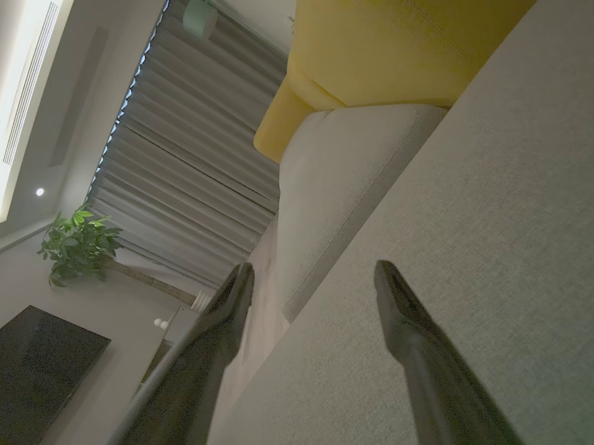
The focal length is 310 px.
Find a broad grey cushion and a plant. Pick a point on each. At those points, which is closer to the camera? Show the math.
Broad grey cushion: pixel (327, 199), depth ≈ 69.5 cm
Plant: pixel (79, 245), depth ≈ 289.0 cm
Depths: 69.5 < 289.0
Answer: broad grey cushion
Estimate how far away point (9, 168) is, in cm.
245.8
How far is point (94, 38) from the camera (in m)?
2.680
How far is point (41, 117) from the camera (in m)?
2.596
